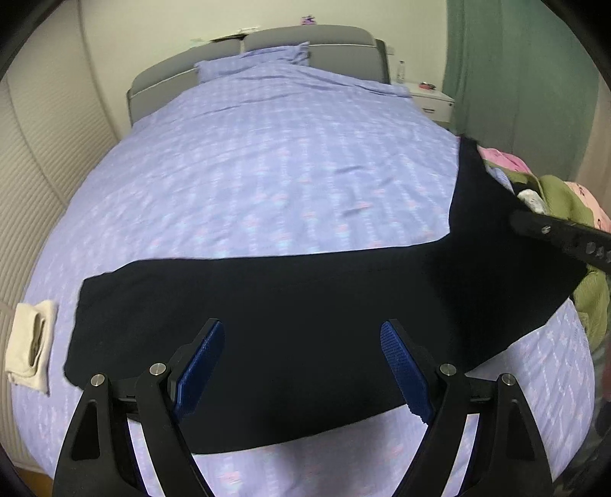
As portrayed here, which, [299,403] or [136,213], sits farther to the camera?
[136,213]

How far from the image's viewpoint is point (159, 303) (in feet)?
1.00

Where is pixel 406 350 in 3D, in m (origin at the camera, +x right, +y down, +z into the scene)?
(0.041, 0.036, 0.083)

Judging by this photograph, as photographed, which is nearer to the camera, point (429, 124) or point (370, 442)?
point (370, 442)

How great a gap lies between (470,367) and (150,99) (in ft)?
6.36

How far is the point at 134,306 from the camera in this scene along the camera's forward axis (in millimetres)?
303

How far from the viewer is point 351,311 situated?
0.973ft

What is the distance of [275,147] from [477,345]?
576mm

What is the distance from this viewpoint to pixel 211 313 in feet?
0.98

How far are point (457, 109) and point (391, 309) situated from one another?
1.81 meters

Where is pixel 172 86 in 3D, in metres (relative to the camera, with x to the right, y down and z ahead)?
(-0.849, -1.127, 1.032)

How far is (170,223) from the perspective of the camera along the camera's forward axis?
416 mm

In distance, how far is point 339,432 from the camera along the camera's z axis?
21.8cm

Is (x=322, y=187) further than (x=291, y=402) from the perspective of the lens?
Yes

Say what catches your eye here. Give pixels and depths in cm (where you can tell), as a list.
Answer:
- folded cream garment (29,340)
- dark pants (267,306): 30.5 cm
- bed (267,153): 51.7 cm

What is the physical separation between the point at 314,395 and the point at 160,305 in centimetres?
25.1

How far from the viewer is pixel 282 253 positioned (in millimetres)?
359

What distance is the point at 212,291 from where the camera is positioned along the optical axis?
0.32 meters
